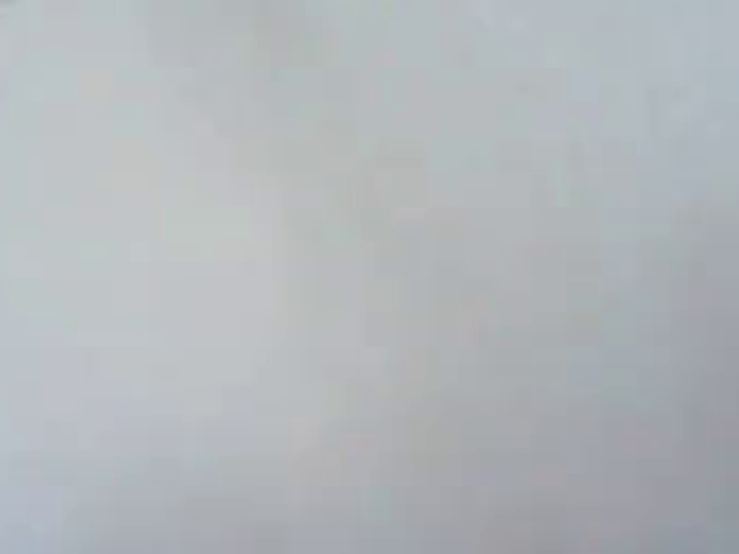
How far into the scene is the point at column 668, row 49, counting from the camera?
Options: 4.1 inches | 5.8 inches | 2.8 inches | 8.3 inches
8.3 inches
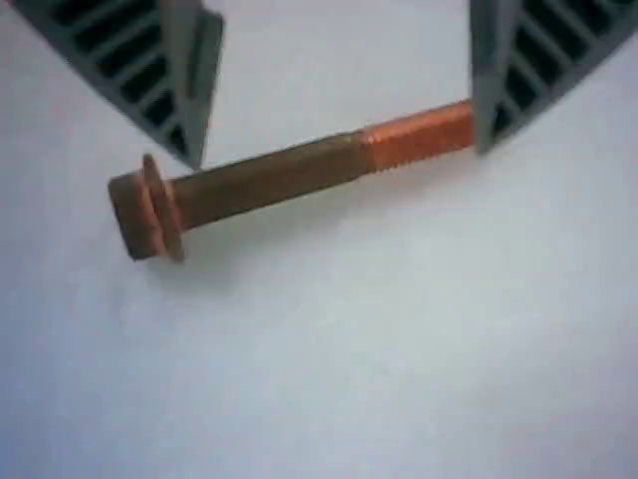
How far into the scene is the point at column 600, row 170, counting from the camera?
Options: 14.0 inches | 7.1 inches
7.1 inches
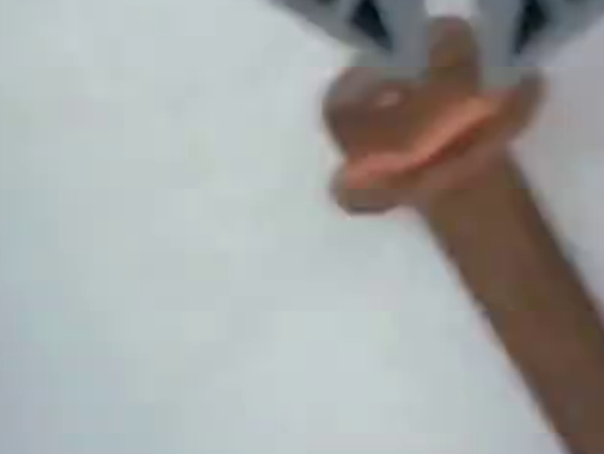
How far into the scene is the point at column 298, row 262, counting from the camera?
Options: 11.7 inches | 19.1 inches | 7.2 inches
7.2 inches
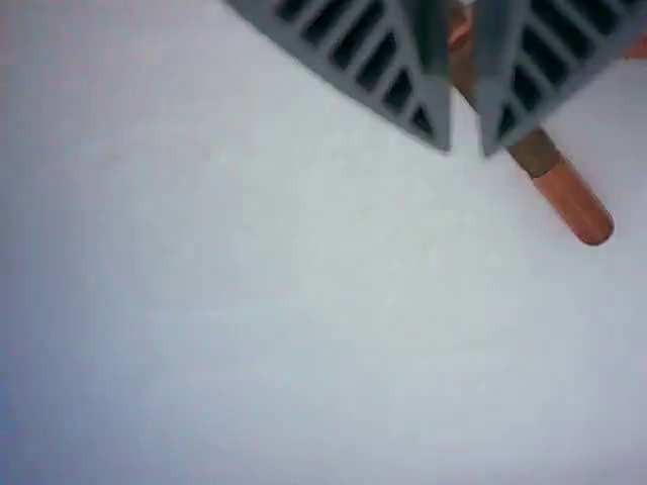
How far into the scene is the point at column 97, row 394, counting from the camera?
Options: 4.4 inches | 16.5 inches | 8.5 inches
8.5 inches
